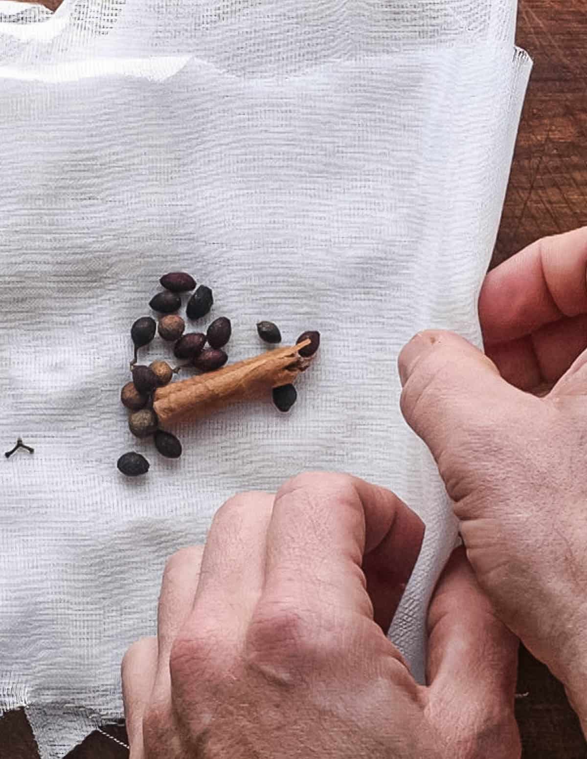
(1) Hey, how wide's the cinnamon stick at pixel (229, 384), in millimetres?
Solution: 9 mm
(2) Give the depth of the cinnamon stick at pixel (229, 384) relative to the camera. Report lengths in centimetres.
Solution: 38.7 cm
